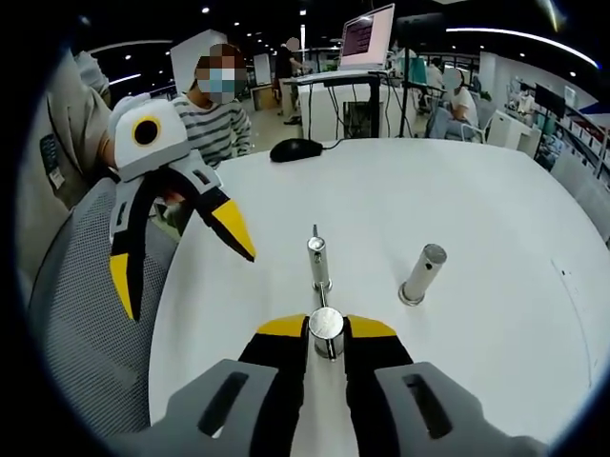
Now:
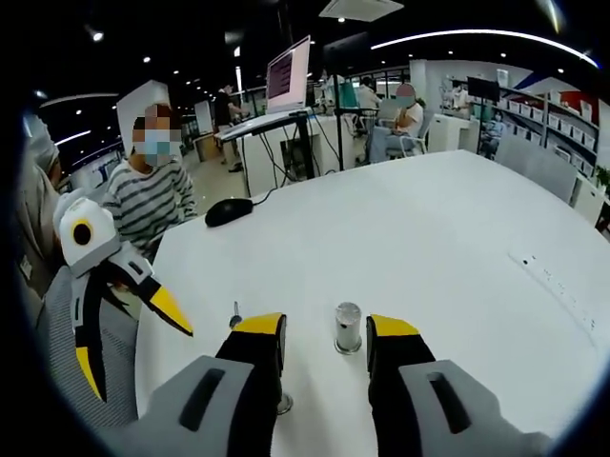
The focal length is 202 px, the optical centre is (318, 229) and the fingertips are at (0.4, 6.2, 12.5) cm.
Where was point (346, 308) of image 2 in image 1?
[433, 250]
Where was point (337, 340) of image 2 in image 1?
[404, 286]
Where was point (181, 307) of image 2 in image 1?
[247, 225]
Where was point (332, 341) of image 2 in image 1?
[395, 289]
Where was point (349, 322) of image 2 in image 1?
[434, 263]
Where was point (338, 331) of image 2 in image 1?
[415, 274]
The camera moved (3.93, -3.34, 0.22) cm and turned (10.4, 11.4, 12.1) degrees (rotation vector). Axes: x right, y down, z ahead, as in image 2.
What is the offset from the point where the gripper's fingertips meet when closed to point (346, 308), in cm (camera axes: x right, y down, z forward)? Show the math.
In image 1: (433, 250)
Lens distortion: too large to triangulate
Depth ≈ 13.9 cm
Right of the camera ≈ 2.1 cm
Down from the camera ≈ 5.8 cm
Offset = (right, down, depth) − fingertips = (2.1, 5.8, 13.9) − (0.4, 6.2, 12.5) = (1.7, -0.4, 1.4) cm
Between the fingers? maybe
